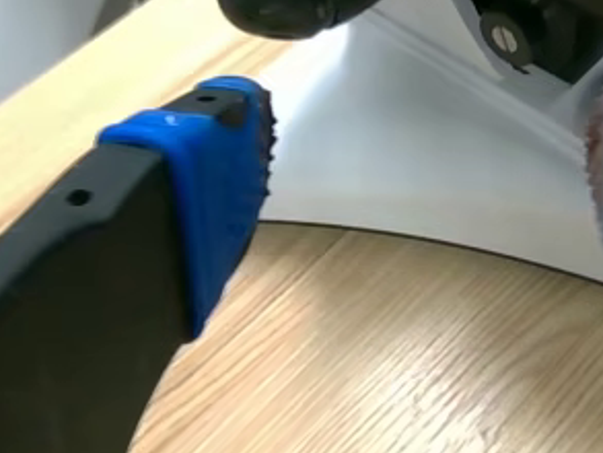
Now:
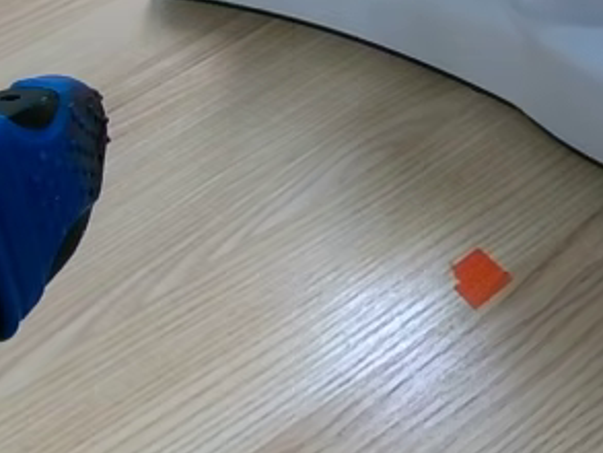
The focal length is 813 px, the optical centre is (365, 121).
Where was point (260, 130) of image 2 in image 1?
[368, 379]
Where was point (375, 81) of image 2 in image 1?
[489, 291]
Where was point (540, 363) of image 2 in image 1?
out of view
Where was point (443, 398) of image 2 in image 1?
out of view
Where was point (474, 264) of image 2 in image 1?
out of view
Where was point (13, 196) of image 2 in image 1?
on the gripper
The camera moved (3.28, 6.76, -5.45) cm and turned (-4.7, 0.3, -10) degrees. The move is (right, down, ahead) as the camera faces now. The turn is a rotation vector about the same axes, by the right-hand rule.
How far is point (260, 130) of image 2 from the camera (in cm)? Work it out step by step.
Same point in image 1: (368, 379)
Lens distortion: small
Corrected for the turn = (368, 379) rotated by (4.7, -0.3, 10) degrees = (326, 304)
Parallax in y = 304 - 130 = 174 px
Pixels from centre = 304 - 121 = 183 px
Depth = (focal length * move down - pixels from centre * move ahead) / parallax = (813 * 6.76 - 183 * (-5.45)) / 174 = (5495.88 - (-997.35)) / 174 = 6493.23 / 174 = 37.3 cm
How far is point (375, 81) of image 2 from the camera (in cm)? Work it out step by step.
Same point in image 1: (489, 291)
Lens distortion: small
Corrected for the turn = (489, 291) rotated by (4.7, -0.3, 10) degrees = (458, 241)
Parallax in y = 241 - 81 = 160 px
Pixels from centre = 241 - 121 = 120 px
Depth = (focal length * move down - pixels from centre * move ahead) / parallax = (813 * 6.76 - 120 * (-5.45)) / 160 = (5495.88 - (-654)) / 160 = 6149.88 / 160 = 38.4 cm
